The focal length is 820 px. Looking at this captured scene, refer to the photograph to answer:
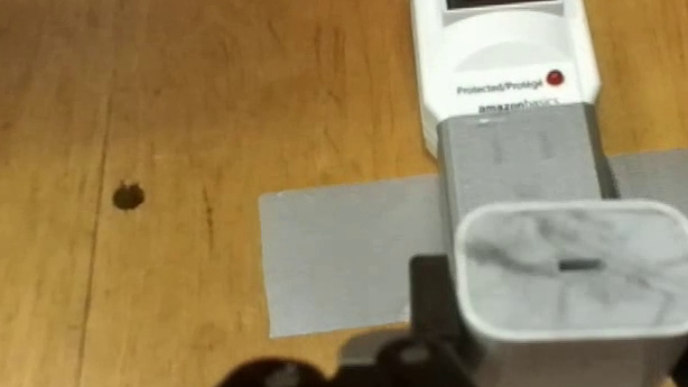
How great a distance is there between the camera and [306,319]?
23.2 centimetres

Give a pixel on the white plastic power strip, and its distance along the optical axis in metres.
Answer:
(502,43), 0.233 metres

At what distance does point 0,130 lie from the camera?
0.926 feet

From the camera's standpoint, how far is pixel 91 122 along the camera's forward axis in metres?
0.28

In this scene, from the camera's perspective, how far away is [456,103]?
230 mm

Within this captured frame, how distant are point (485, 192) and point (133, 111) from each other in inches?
4.93

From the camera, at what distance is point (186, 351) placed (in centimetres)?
23.3

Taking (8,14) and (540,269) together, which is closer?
(540,269)

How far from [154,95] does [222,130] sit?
0.091 feet

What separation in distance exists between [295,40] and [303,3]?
0.053 feet

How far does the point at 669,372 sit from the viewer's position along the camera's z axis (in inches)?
5.63

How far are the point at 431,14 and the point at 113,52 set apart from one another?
0.11m

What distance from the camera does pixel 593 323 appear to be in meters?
0.13

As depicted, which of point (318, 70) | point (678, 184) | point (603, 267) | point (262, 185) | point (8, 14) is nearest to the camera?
point (603, 267)

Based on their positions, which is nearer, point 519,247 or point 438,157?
point 519,247

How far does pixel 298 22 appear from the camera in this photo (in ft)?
0.95

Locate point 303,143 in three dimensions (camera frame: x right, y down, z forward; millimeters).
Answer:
(-12, -15, 263)

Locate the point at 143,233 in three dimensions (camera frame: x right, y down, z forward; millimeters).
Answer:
(-59, 13, 255)
